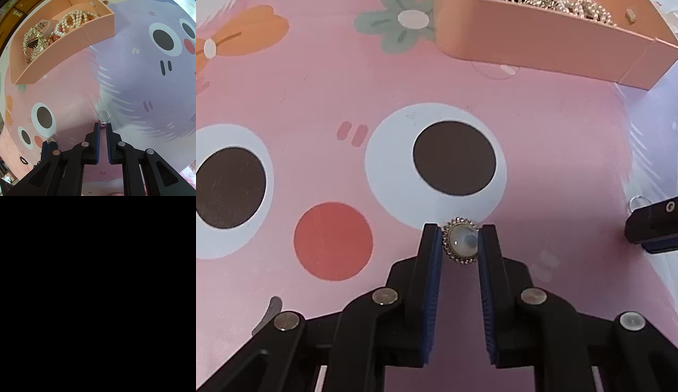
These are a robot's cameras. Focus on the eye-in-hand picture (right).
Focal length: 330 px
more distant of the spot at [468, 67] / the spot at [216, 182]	spot at [468, 67]
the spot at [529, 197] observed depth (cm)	15.6
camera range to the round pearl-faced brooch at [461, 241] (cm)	13.1
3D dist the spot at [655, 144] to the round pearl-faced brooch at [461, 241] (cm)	16.2
